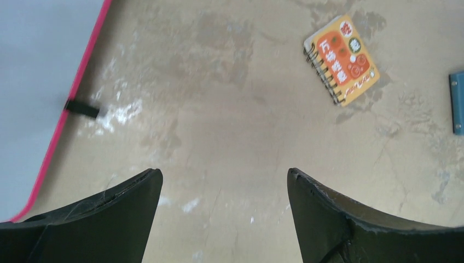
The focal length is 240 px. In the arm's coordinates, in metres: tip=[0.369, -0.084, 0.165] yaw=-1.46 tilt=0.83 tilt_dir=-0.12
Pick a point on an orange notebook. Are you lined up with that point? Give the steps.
Orange notebook: pixel (337, 55)
Going straight down, the gripper lands at: (198, 149)
Error right in the image ~ 0.184 m
Error up in the image ~ 0.128 m
Image right, in the arm's axes = (cos(yaw), sin(yaw)) = (cos(-1.46), sin(-1.46)) = (0.111, -0.994)
Image up, in the arm's axes = (-sin(yaw), cos(yaw)) = (0.994, 0.111)
Move = error right * image right + error up * image up = 0.184 * (0.111, -0.994) + 0.128 * (0.994, 0.111) = (0.148, -0.169) m
Target = tip + move = (0.369, -0.084) + (0.148, -0.169) = (0.517, -0.253) m
Distance to move = sqrt(0.148**2 + (-0.169)**2) = 0.225 m
Lined up (within 0.02 m)? 0.225 >= 0.02, so no
